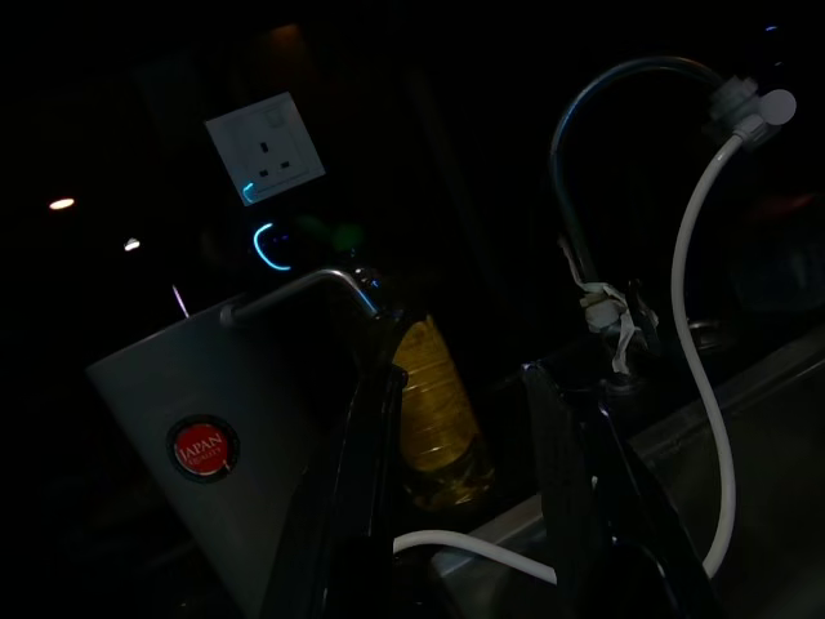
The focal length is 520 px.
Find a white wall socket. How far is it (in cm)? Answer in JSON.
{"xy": [262, 141], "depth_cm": 46.6}
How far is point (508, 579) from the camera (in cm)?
39.7
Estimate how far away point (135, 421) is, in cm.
33.7
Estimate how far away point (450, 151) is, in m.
0.51
